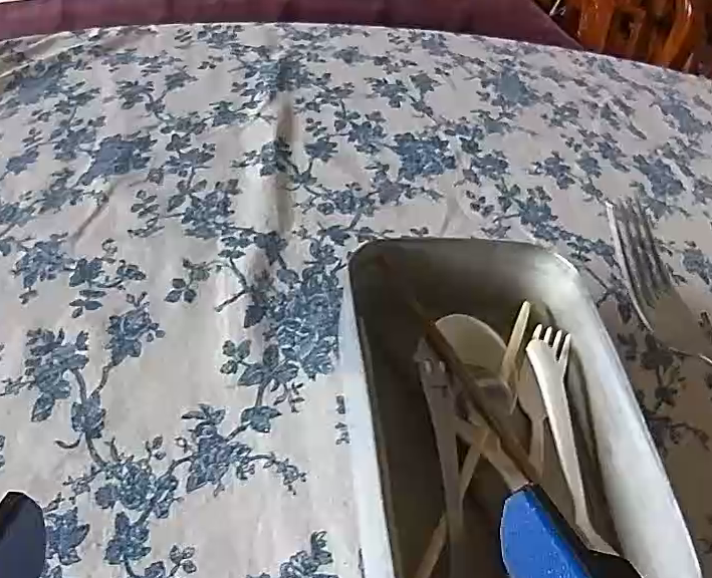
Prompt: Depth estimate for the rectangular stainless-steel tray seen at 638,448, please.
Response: I'd estimate 239 mm.

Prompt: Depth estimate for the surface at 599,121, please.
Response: I'd estimate 570 mm.

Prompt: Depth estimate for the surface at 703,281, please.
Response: I'd estimate 410 mm.

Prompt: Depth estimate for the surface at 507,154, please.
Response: I'd estimate 491 mm.

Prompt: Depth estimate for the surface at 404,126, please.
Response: I'd estimate 501 mm.

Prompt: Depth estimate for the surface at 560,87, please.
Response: I'd estimate 617 mm.

